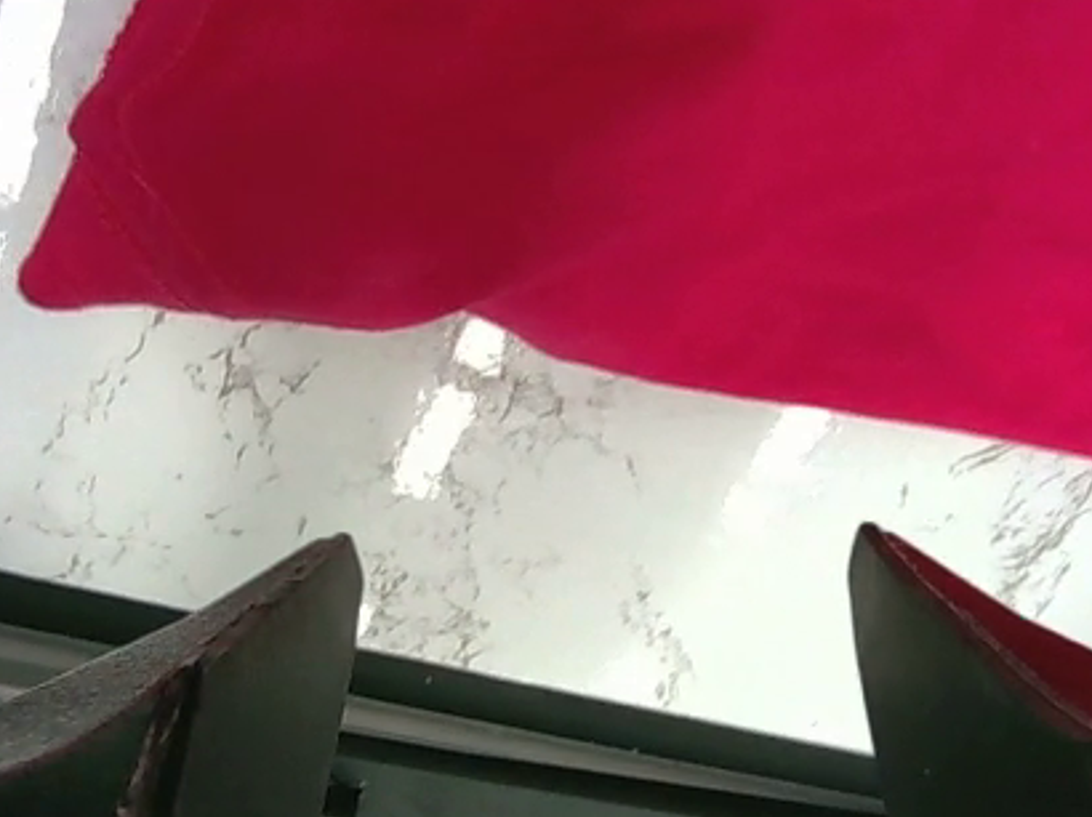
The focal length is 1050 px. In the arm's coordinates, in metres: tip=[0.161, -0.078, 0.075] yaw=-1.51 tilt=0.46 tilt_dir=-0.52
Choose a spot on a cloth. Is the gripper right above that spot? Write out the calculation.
Cloth: pixel (986, 110)
Spot straight below the gripper: (508, 365)
Error right in the picture ~ 0.094 m
Error up in the picture ~ 0.046 m
Picture right, in the arm's axes = (cos(yaw), sin(yaw)) = (cos(-1.51), sin(-1.51)) = (0.061, -0.998)
Picture up, in the arm's axes = (-sin(yaw), cos(yaw)) = (0.998, 0.061)
Move = error right * picture right + error up * picture up = 0.094 * (0.061, -0.998) + 0.046 * (0.998, 0.061) = (0.052, -0.091) m
Goal = tip + move = (0.161, -0.078) + (0.052, -0.091) = (0.213, -0.169) m
Distance to move = sqrt(0.052**2 + (-0.091)**2) = 0.105 m
Lined up (within 0.02 m)? 0.105 >= 0.02, so no
